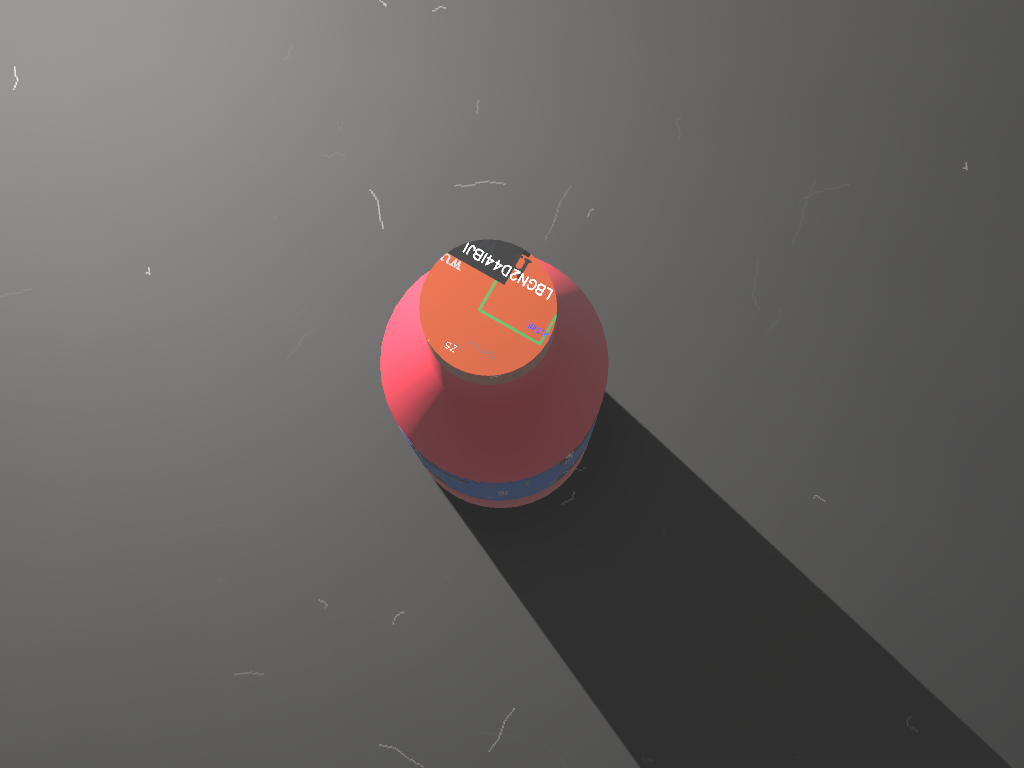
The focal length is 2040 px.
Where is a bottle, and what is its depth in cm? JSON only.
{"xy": [495, 373], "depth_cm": 44.1}
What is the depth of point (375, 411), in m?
0.673
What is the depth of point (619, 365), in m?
0.674
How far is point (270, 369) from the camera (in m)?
0.675
